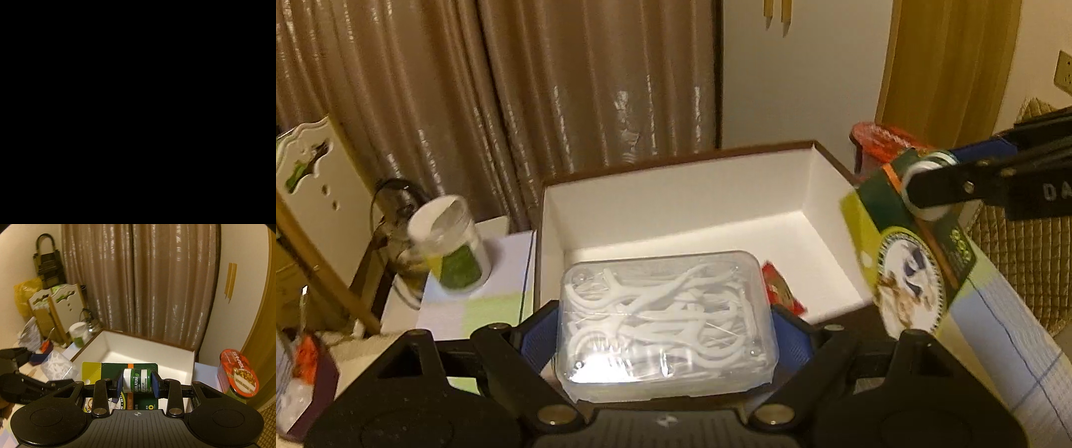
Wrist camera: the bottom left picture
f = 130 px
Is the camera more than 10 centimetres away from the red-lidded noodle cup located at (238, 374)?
Yes

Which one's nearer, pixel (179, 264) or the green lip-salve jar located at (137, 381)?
The green lip-salve jar located at (137, 381) is in front.

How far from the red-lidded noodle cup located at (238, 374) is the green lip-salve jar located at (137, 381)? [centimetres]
Somewhere around 36.4 centimetres.

